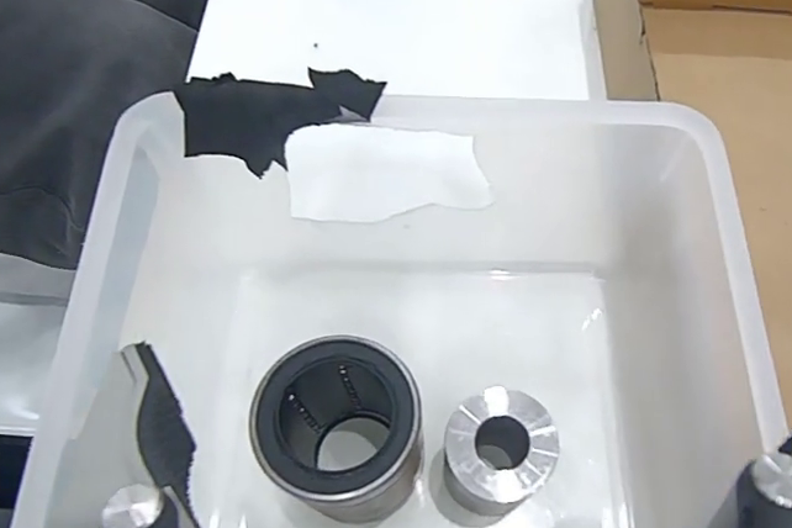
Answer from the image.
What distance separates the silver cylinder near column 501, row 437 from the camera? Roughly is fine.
About 205 mm.
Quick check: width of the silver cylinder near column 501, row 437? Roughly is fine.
About 41 mm.
